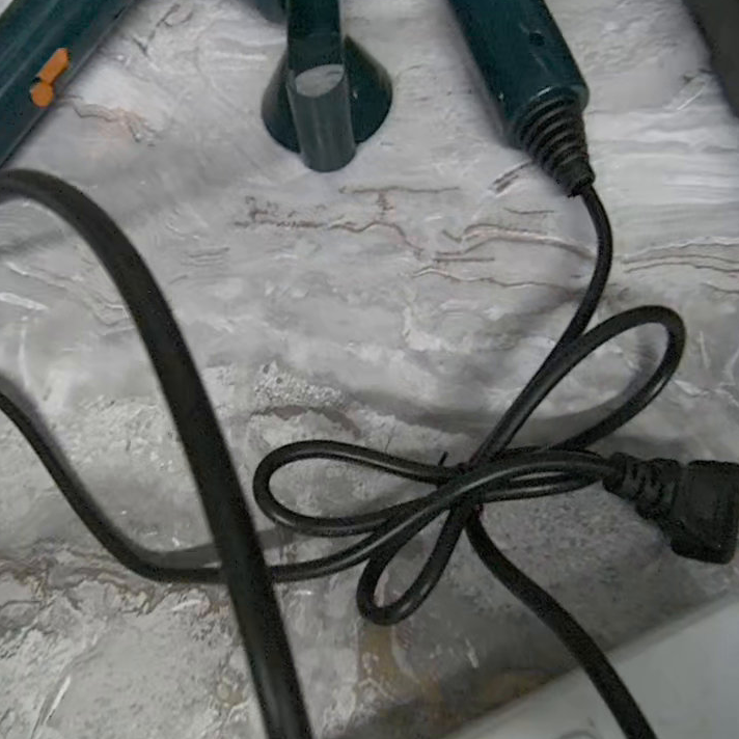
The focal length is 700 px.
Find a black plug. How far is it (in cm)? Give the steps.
Location: (685, 497)
Opposite edges: (670, 545), (676, 461)
Size in pixels = sqrt((676 - 670)**2 + (545 - 461)**2) = 84 px
Actual size ~ 2.5 cm
Depth = focal length * actual size / size in pixels = 700 * 2.5 / 84 = 20.8 cm
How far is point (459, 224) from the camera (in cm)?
26.7
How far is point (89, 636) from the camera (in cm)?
23.0
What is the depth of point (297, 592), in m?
0.225
